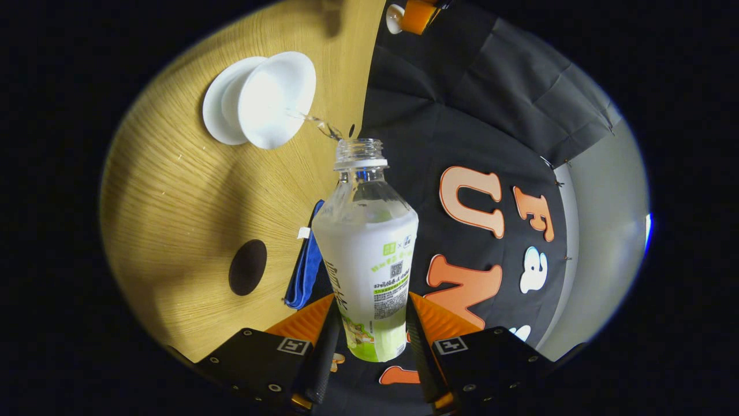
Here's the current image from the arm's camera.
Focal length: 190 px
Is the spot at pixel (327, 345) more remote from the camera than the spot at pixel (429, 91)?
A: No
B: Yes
A
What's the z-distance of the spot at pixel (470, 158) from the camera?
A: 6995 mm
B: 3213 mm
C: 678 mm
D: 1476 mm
C
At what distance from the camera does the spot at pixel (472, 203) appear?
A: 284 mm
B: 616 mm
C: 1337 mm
B
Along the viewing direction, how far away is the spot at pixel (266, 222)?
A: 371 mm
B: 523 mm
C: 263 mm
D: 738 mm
C
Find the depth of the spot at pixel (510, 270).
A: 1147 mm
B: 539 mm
B
